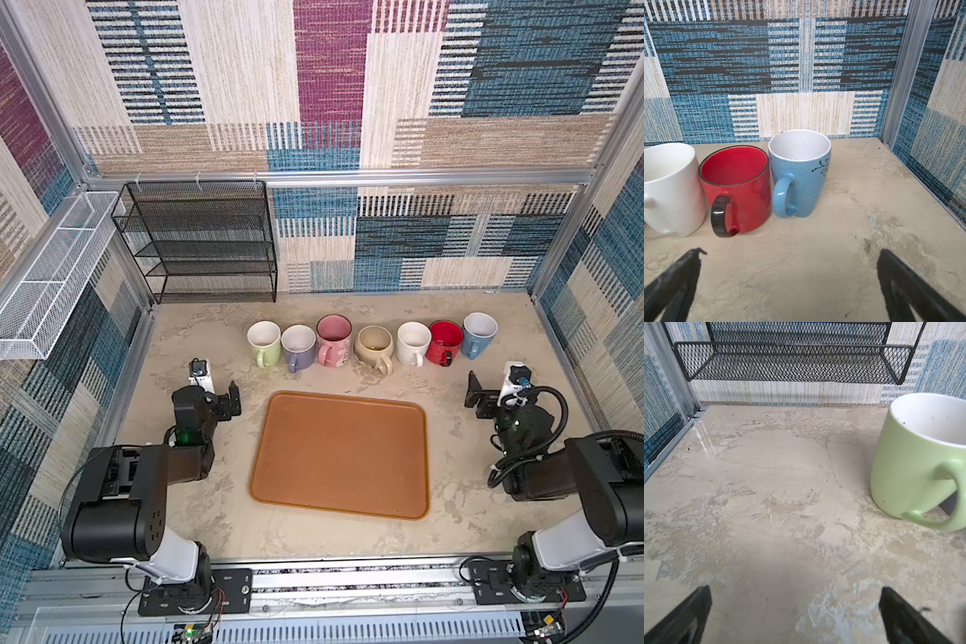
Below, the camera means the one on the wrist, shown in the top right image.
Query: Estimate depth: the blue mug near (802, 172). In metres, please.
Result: 0.210 m
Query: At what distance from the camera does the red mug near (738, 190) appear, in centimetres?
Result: 19.6 cm
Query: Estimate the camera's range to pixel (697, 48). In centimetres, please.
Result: 38.1 cm
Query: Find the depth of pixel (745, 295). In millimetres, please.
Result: 187 mm
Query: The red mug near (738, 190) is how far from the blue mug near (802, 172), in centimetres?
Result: 7.4 cm
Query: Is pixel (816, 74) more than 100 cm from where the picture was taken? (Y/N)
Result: N
